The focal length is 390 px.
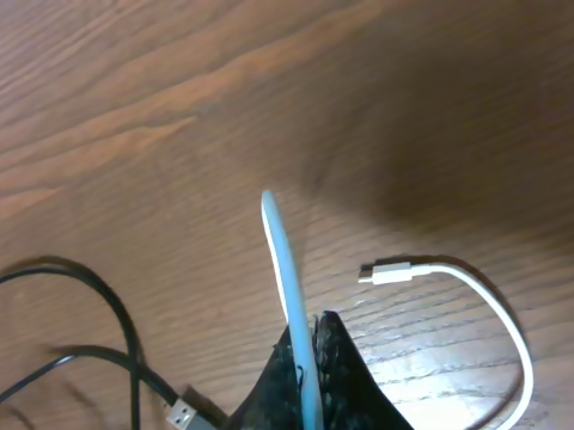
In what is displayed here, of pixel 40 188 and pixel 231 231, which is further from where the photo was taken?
pixel 40 188

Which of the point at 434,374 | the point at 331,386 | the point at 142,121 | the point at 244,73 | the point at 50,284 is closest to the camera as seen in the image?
the point at 331,386

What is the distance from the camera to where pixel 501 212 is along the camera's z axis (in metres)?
0.159

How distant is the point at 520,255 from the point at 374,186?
6.7 cm

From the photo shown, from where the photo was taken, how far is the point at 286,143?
0.194m

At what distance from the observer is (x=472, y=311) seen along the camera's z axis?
0.162m

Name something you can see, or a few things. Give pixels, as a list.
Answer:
- black USB plug (178,415)

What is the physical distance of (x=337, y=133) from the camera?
185 mm

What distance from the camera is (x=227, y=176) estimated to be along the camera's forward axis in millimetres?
206

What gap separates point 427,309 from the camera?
0.554 ft

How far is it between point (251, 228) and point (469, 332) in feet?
0.368

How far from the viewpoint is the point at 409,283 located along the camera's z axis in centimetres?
17.2

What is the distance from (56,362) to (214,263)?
0.128 m

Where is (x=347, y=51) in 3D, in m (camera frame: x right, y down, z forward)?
(0.029, -0.078, 0.184)

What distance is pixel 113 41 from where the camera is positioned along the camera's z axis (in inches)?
9.26

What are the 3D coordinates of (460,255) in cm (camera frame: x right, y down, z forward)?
(7.6, 1.7, 16.4)

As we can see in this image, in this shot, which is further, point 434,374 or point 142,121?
point 142,121

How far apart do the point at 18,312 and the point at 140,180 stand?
12.8 cm
